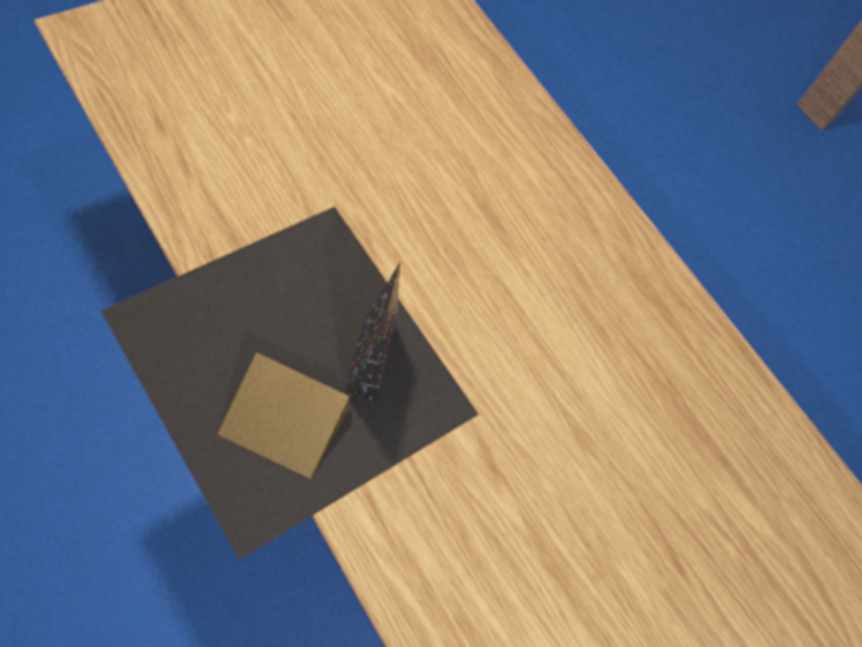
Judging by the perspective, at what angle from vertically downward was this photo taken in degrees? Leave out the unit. 27
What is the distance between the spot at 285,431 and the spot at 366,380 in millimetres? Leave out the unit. 133
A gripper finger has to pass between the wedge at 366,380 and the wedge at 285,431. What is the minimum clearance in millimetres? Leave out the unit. 15
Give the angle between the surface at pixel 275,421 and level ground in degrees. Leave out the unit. 23
